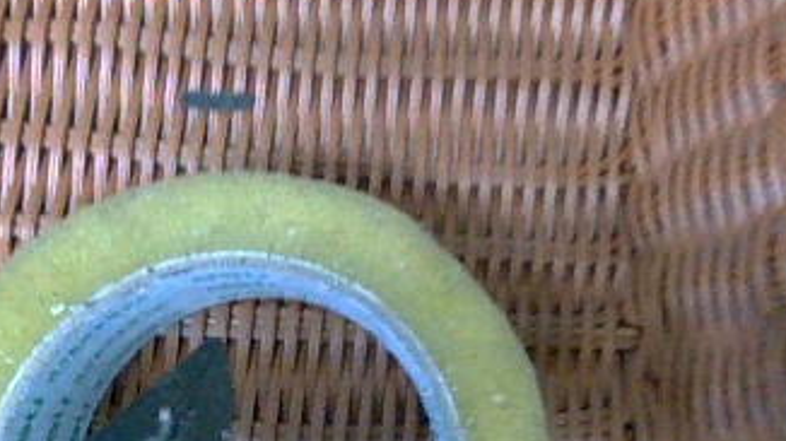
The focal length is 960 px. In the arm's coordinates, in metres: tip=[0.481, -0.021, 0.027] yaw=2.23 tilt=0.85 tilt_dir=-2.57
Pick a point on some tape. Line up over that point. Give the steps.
Tape: at (8, 389)
Spot straight below the gripper: (485, 401)
Error right in the image: about -0.078 m
Error up in the image: about 0.000 m
Image right, in the arm's axes = (cos(yaw), sin(yaw)) = (cos(2.23), sin(2.23)) = (-0.612, 0.790)
Image up, in the arm's axes = (-sin(yaw), cos(yaw)) = (-0.790, -0.612)
Move = error right * image right + error up * image up = -0.078 * (-0.612, 0.790) + 0.000 * (-0.790, -0.612) = (0.048, -0.062) m
Goal = tip + move = (0.481, -0.021) + (0.048, -0.062) = (0.529, -0.083) m
Distance to move = sqrt(0.048^2 + (-0.062)^2) = 0.078 m
Lined up to begin with (within 0.02 m)? 0.078 >= 0.02, so no
